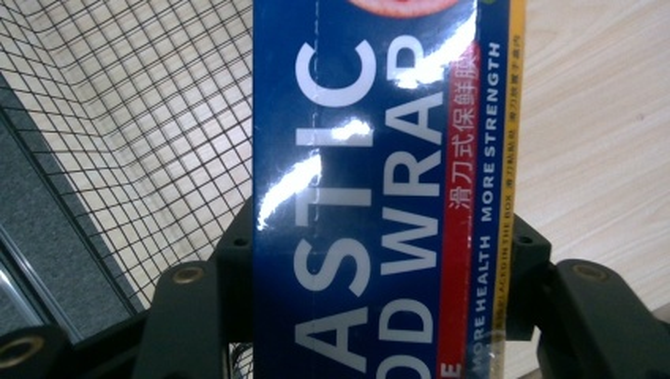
<question>Which is farther from the spot the photo was taken from, the point at (176, 95) or the point at (383, 117)?</question>
<answer>the point at (176, 95)</answer>
<question>Depth reading at the point at (485, 131)? Roughly is fine.</question>
<answer>0.06 m</answer>
<question>I'd like to know the distance between the point at (526, 262) and the point at (168, 136). Roughly is fine.</question>
<answer>0.24 m</answer>
<question>From this vantage point, how far off is the point at (526, 262)? Roughly is fine.</question>
<answer>0.08 m</answer>
<question>Estimate depth: the point at (168, 136). Roughly is fine.</question>
<answer>0.25 m</answer>
